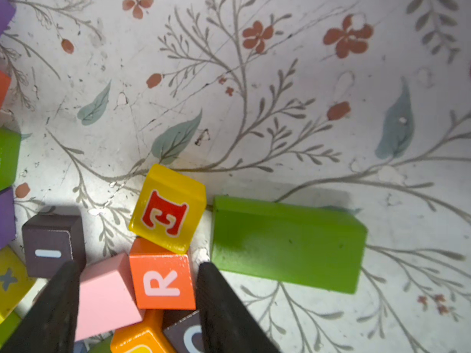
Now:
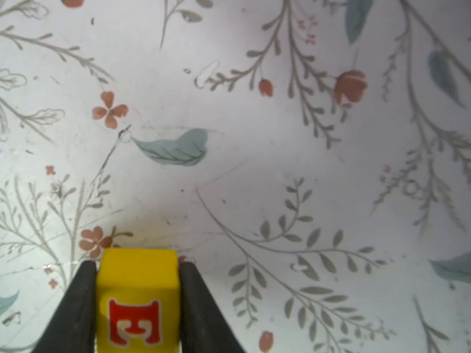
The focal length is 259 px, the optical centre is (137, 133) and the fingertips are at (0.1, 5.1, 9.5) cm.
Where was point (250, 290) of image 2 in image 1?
[438, 20]
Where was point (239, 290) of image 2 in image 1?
[424, 25]
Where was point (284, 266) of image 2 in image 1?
out of view
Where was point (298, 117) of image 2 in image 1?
out of view
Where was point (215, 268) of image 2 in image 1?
[389, 13]
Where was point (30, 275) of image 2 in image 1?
[208, 91]
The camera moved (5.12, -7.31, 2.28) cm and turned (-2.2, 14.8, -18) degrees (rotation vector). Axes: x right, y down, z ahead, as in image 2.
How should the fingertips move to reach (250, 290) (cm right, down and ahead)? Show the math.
In image 1: (438, 20)
Lens distortion: small, but non-square pixels can throw off triangulation
Estimated depth: about 10.8 cm
Right of the camera: about 4.7 cm
Down from the camera: about 6.2 cm
From the fingertips = (right, down, depth) - fingertips = (4.7, 6.2, 10.8) - (0.1, 5.1, 9.5) = (4.6, 1.1, 1.3) cm
Between the fingers? maybe
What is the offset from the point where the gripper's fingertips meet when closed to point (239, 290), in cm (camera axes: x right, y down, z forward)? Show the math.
In image 1: (424, 25)
Lens distortion: small, but non-square pixels can throw off triangulation
Estimated depth: about 10.8 cm
Right of the camera: about 4.2 cm
Down from the camera: about 6.1 cm
From the fingertips = (right, down, depth) - fingertips = (4.2, 6.1, 10.8) - (0.1, 5.1, 9.5) = (4.1, 1.0, 1.3) cm
Between the fingers? maybe
